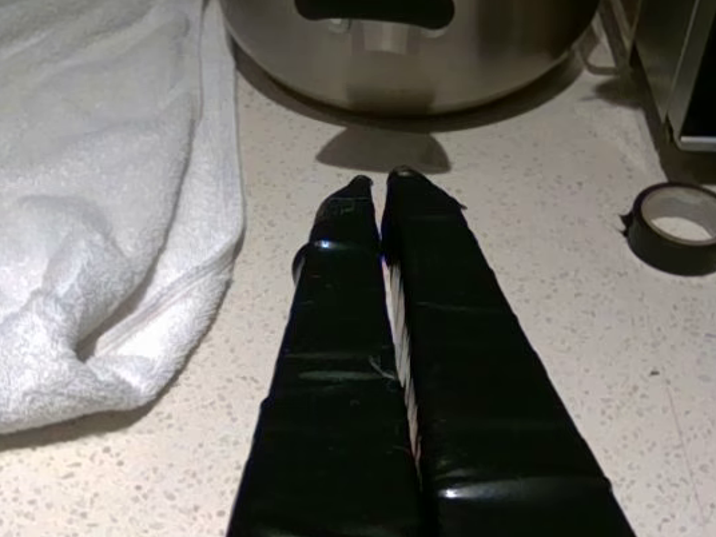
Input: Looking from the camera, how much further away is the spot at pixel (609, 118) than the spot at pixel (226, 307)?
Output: It's 10.7 centimeters deeper.
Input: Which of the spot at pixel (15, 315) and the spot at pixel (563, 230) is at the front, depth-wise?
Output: The spot at pixel (15, 315).
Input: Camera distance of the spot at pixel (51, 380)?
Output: It's roughly 34.8 centimeters from the lens.
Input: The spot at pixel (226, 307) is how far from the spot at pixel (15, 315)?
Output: Roughly 9.9 centimeters in a straight line.
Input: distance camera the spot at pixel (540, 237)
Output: It's about 45.5 centimeters away.
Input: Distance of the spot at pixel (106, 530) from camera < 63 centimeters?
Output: yep
